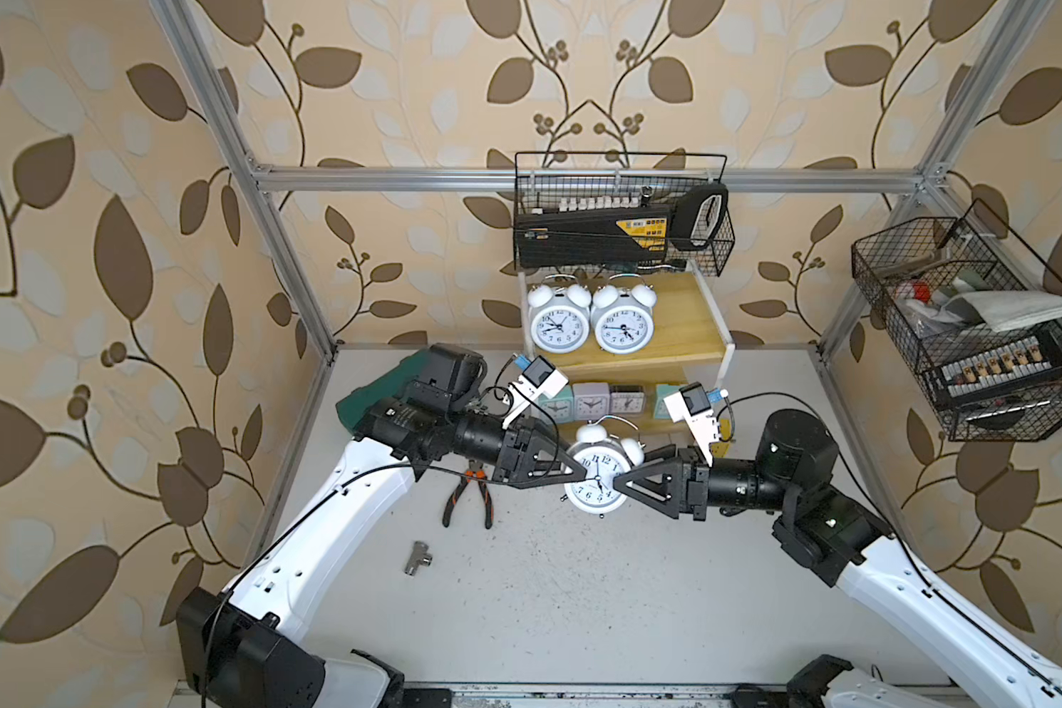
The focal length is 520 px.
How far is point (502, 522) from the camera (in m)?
0.955
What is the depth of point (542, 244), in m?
0.851
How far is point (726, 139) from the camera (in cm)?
89.3
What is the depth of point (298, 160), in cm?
93.0
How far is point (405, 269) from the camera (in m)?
1.102
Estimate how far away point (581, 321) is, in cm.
71.3
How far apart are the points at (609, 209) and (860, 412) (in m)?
0.753
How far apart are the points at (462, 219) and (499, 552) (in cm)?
62.6
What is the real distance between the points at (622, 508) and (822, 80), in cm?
75.0
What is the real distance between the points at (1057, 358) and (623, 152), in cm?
68.1
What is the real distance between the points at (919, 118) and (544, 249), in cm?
65.7
